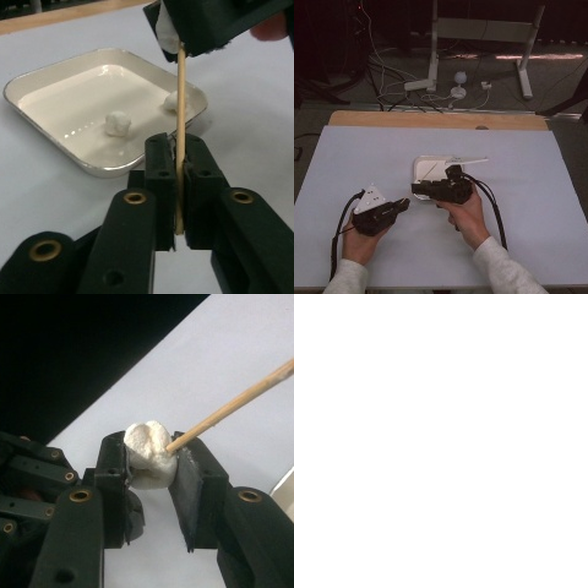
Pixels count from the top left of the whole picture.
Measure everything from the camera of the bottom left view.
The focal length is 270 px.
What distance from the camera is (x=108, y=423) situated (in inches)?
14.96

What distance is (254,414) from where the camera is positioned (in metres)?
0.263

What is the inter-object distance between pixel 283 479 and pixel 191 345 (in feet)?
0.902

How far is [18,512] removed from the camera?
0.500 ft

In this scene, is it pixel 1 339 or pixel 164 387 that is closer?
pixel 164 387

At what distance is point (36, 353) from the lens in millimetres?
855

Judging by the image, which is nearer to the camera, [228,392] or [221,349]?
[228,392]

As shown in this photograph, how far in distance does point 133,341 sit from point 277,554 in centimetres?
100.8

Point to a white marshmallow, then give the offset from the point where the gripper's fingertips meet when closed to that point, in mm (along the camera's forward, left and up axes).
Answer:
(147, 454), offset (-19, -1, 2)

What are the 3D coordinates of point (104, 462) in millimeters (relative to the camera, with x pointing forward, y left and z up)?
(83, 13, -7)

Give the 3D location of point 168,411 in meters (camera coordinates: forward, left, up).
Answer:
(0.330, -0.025, 0.037)

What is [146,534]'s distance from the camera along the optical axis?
0.771 feet

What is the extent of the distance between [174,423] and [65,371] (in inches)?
28.56

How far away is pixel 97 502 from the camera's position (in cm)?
6.6

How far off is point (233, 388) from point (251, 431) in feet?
0.222

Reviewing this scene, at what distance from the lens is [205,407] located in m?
0.302

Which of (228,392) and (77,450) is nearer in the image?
(228,392)

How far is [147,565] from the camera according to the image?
21.6cm
